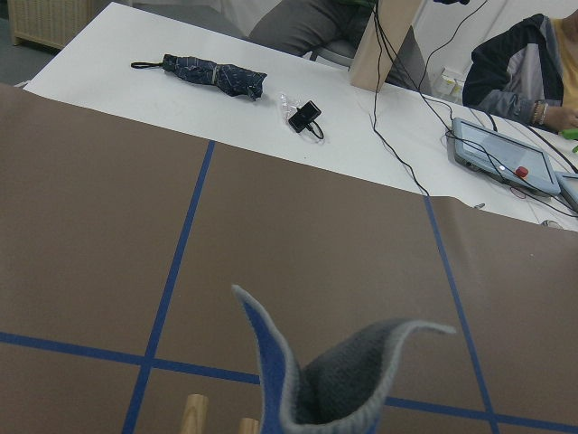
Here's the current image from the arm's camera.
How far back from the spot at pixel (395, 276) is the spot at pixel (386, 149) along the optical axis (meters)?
0.466
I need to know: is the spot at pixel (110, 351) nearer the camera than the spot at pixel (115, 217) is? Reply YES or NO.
YES
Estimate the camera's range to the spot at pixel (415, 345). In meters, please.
0.540
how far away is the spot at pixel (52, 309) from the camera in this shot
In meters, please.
0.440
